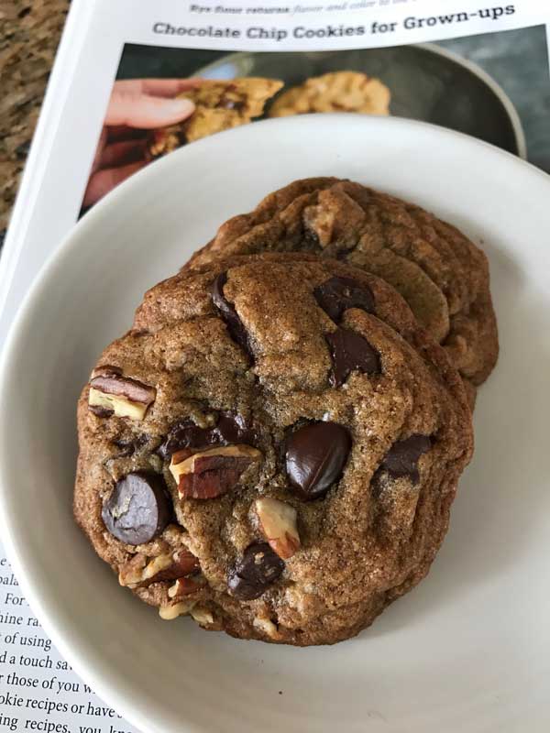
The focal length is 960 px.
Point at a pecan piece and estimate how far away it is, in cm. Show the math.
Position in the image: (211, 470)
Edges: (175, 480), (260, 454)
Size in pixels = √((260 − 175)² + (480 − 454)²) = 89 px
Real size ≈ 1.8 cm
Depth = focal length × real size / size in pixels = 960 × 1.8 / 89 = 19.4 cm
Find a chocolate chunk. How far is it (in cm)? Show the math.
Position in the image: (207, 435)
Edges: (159, 446), (250, 427)
Size in pixels = √((250 − 159)² + (446 − 427)²) = 93 px
Real size ≈ 2.0 cm
Depth = focal length × real size / size in pixels = 960 × 2.0 / 93 = 20.6 cm
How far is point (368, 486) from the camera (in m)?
0.20
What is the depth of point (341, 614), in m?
0.20
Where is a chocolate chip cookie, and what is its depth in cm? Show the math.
Position in the image: (272, 449)
Edges: (113, 567), (423, 333)
Size in pixels = √((423 − 113)² + (567 − 333)²) = 388 px
Real size ≈ 8.2 cm
Depth = focal length × real size / size in pixels = 960 × 8.2 / 388 = 20.3 cm
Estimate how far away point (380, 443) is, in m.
0.20
